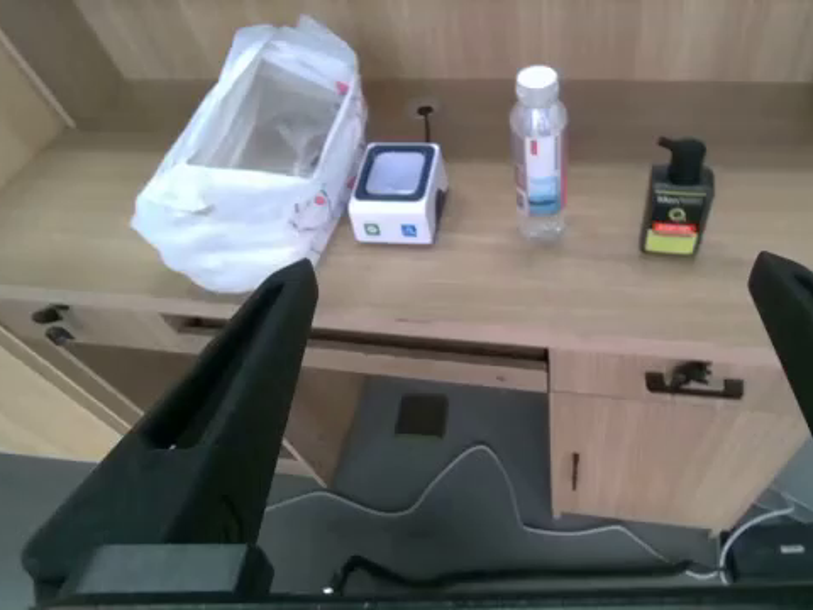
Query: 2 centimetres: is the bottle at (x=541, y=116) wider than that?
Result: Yes
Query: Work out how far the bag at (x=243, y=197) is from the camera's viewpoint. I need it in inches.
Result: 22.1 inches or so.
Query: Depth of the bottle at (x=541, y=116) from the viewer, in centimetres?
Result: It's about 52.3 centimetres away.
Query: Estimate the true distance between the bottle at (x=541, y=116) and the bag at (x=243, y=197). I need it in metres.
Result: The distance is about 0.310 metres.
